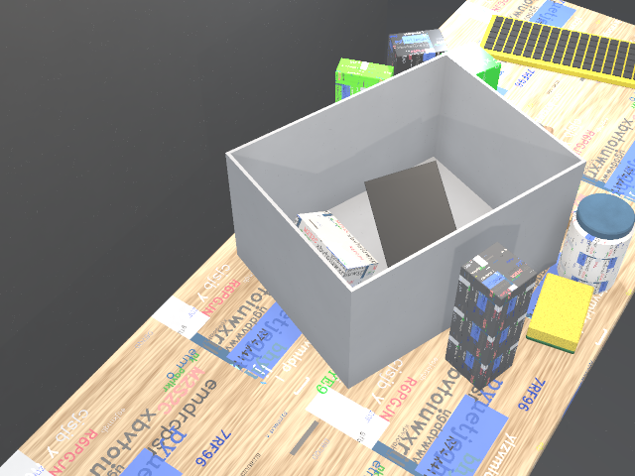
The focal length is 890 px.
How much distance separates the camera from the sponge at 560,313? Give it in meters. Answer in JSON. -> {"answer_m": 1.29}
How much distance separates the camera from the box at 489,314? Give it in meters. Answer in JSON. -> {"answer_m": 1.12}
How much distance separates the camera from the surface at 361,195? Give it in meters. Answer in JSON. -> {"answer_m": 1.49}
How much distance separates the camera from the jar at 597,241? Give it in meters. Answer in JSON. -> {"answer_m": 1.26}
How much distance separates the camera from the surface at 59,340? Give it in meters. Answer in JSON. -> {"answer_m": 1.62}
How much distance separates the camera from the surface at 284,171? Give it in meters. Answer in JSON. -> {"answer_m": 1.34}
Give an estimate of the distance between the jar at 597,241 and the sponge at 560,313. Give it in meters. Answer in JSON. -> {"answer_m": 0.12}
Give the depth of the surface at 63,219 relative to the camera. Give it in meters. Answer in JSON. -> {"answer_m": 1.48}
